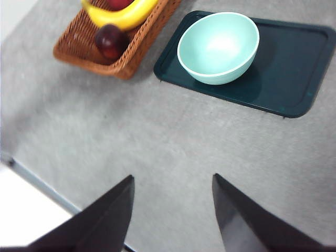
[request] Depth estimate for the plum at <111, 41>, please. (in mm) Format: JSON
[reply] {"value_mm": 439}
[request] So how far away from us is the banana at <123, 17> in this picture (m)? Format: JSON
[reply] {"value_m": 0.47}
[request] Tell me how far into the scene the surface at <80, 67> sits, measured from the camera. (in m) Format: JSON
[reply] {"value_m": 0.44}
